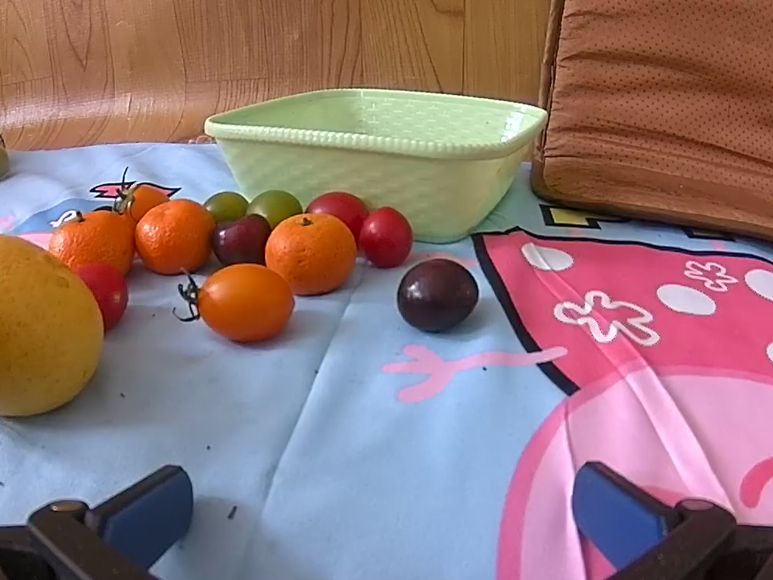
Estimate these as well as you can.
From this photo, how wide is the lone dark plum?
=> About 3 cm.
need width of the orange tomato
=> The orange tomato: about 4 cm.
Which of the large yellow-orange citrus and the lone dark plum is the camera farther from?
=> The lone dark plum.
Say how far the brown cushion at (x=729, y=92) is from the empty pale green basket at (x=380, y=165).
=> ~35 cm
